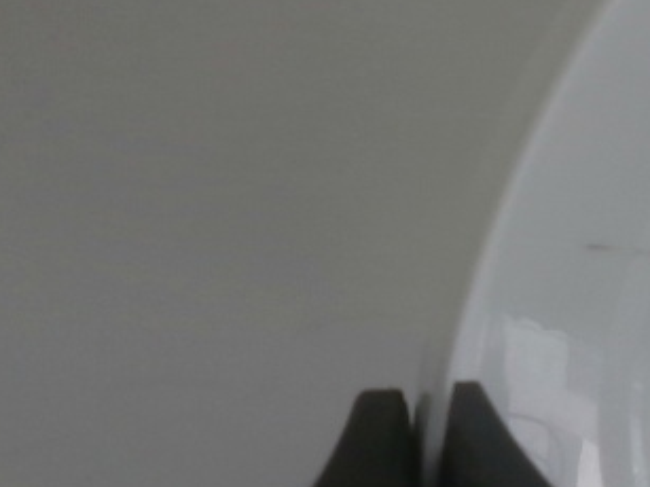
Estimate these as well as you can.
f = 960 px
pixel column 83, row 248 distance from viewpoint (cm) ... 20.1
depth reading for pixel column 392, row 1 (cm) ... 19.0
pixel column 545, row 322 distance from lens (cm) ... 11.9
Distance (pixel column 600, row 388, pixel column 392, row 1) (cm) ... 9.8
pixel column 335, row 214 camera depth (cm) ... 20.2
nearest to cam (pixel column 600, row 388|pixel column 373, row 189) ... pixel column 600, row 388
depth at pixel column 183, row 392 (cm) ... 21.1
